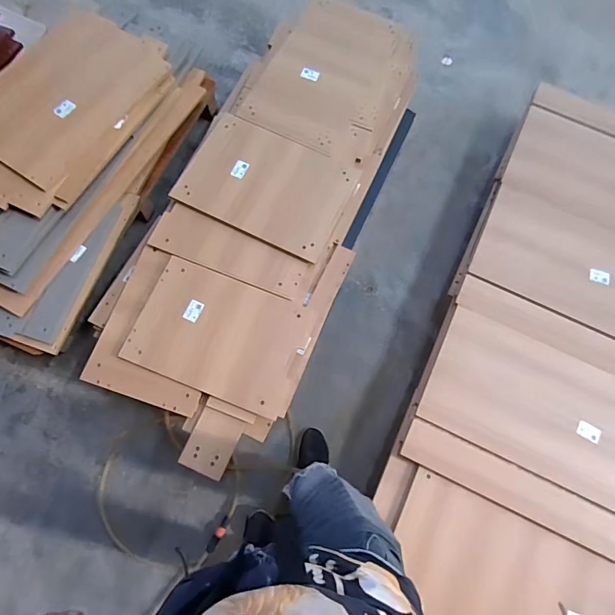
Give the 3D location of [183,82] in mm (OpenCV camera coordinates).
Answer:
(-430, -782, 1424)

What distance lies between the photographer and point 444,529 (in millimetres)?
1044

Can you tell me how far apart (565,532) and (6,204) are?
1.75 metres

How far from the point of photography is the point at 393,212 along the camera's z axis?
4.985ft

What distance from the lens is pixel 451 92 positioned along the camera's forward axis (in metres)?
1.67

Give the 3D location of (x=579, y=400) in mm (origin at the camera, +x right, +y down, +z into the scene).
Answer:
(754, 257, 1138)

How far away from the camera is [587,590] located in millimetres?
1003

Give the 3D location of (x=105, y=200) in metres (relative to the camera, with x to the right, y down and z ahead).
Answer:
(-0.633, -0.335, 1.287)

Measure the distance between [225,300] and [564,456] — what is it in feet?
3.35

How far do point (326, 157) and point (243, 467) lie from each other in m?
1.00

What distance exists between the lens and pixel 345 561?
0.50m

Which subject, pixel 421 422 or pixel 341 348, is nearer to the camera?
pixel 421 422

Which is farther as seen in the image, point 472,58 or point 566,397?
point 472,58

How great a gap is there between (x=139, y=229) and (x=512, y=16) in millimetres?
1783

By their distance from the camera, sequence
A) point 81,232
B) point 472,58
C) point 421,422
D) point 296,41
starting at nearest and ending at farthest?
point 421,422 < point 81,232 < point 296,41 < point 472,58

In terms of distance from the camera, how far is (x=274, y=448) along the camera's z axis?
4.165 ft

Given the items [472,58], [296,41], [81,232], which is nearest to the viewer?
[81,232]

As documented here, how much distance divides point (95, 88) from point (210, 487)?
4.107 ft

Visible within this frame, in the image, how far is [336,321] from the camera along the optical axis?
4.512 ft

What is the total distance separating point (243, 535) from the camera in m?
1.21

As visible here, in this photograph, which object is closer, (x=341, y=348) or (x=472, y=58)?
(x=341, y=348)

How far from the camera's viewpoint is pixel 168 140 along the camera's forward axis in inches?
55.86

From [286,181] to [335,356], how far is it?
581mm
